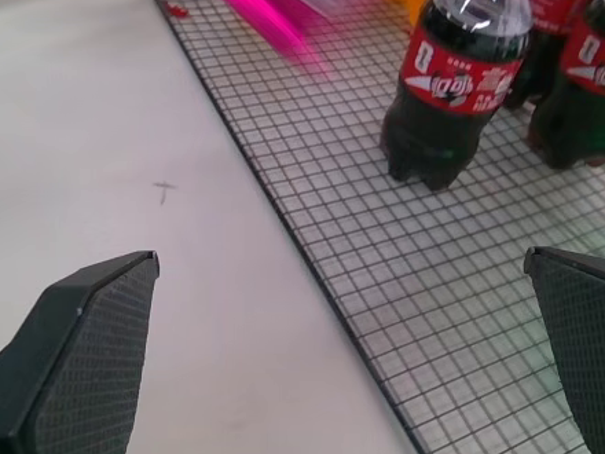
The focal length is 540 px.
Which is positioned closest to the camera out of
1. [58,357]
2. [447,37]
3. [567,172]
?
[58,357]

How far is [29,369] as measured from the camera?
0.061 meters

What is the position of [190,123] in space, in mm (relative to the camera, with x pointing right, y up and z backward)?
(-75, 70, -363)

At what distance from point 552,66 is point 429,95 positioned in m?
0.147

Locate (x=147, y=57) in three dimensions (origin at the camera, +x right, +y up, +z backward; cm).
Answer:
(-11.6, 12.7, -40.5)

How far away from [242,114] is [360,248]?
134mm

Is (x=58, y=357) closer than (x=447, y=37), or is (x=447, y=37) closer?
(x=58, y=357)

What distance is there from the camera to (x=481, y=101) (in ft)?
0.983

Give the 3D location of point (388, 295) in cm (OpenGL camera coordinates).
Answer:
(4.7, -3.7, -29.7)

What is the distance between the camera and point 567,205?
0.371m

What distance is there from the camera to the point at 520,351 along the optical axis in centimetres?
28.7

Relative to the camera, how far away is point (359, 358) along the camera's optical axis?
0.269m

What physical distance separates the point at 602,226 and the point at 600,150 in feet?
0.176

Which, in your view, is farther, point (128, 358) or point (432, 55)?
point (432, 55)

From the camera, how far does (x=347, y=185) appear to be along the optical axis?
349 mm

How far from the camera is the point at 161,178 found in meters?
0.327

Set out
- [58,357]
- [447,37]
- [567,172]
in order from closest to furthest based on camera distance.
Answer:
[58,357]
[447,37]
[567,172]

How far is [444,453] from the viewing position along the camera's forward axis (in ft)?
0.798

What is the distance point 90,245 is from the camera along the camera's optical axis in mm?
287

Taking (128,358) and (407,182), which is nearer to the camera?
(128,358)

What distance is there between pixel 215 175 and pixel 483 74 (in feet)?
0.537

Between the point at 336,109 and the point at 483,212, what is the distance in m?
0.129
